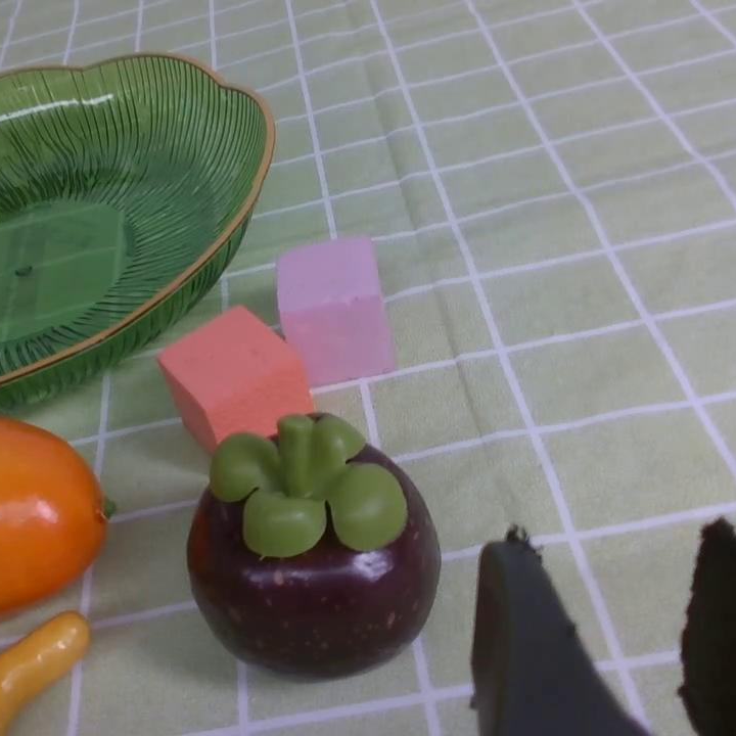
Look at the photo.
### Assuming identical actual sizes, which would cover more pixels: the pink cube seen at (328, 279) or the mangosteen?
The mangosteen.

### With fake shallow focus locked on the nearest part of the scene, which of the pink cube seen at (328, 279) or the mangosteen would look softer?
The pink cube.

